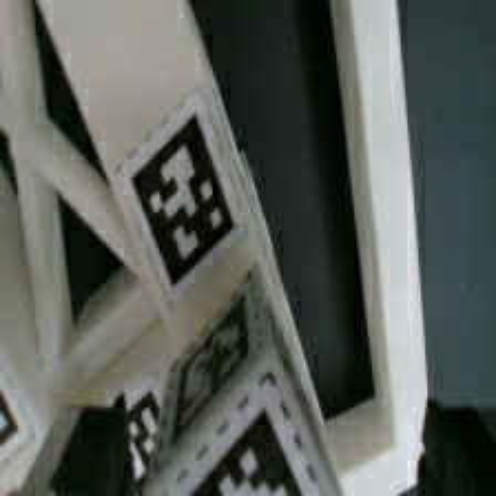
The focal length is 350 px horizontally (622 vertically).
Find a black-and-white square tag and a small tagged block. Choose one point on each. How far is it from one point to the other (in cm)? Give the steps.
Black-and-white square tag: pixel (178, 187), depth: about 9.5 cm
Small tagged block: pixel (235, 421), depth: about 6.7 cm
Gap across the image: about 3.2 cm
Depth gap = 9.5 - 6.7 = 2.8 cm
Total distance = sqrt(gap across the image^2 + depth gap^2) = sqrt(3.2^2 + 2.8^2) = 4.3 cm
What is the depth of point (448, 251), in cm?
21.6
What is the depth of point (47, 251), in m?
0.106
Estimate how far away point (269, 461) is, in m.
0.068
